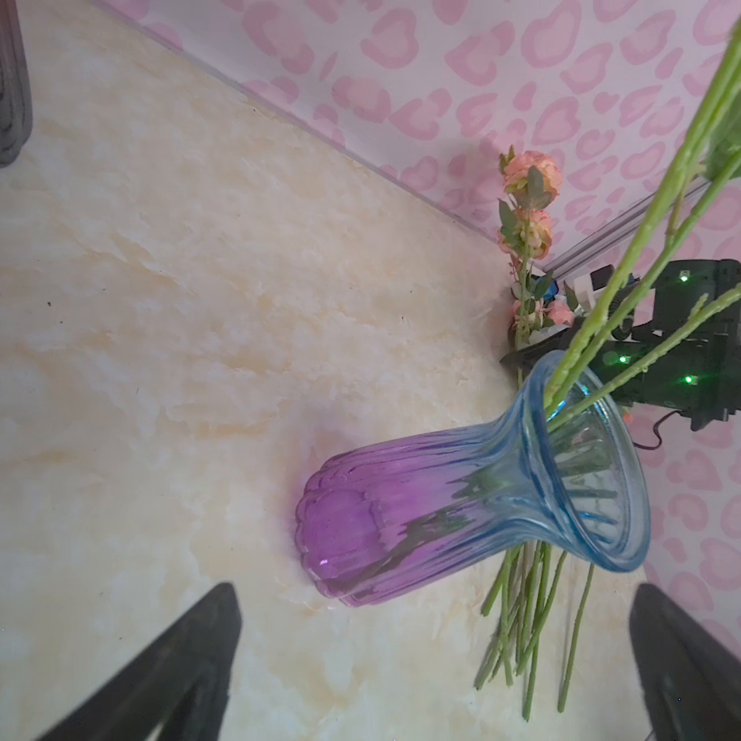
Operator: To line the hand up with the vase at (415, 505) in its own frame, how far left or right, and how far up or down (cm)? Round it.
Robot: Left 1 centimeter, then down 8 centimeters.
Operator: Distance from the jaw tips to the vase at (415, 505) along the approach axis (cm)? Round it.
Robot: Approximately 12 centimeters.
